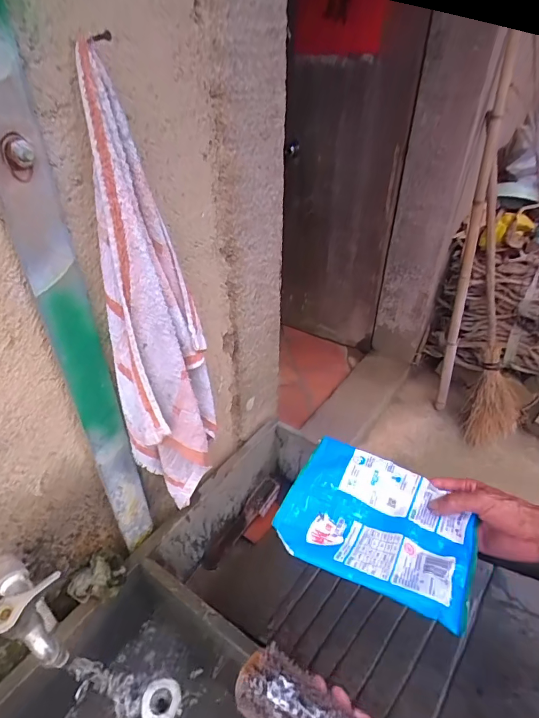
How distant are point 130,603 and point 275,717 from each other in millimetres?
423

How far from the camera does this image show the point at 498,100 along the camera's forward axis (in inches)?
63.79

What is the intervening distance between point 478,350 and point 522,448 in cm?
49.4

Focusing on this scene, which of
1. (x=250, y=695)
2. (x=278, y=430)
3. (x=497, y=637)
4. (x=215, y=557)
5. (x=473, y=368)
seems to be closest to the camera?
(x=250, y=695)

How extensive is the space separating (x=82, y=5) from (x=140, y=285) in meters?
0.233

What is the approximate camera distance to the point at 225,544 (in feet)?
2.598

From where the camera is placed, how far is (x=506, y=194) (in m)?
1.895

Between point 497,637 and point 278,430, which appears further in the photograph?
point 278,430

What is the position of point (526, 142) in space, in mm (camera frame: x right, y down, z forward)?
(1386, -1164, 2251)

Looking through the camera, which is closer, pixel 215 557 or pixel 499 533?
pixel 499 533

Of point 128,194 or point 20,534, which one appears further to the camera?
point 20,534

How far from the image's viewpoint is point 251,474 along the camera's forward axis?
870 millimetres

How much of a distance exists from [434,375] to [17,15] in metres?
2.114

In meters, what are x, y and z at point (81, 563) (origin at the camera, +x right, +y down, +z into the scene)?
(-0.262, 0.285, 0.583)

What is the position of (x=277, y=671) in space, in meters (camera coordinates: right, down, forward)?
(0.007, 0.293, 0.392)

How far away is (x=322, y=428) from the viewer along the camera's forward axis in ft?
6.153

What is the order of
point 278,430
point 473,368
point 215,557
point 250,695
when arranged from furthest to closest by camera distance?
point 473,368
point 278,430
point 215,557
point 250,695

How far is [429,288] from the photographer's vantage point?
6.392ft

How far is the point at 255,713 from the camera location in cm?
36.9

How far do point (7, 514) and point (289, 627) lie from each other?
432mm

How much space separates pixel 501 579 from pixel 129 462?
0.556 m

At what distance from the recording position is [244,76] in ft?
1.628

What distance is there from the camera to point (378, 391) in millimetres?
2029
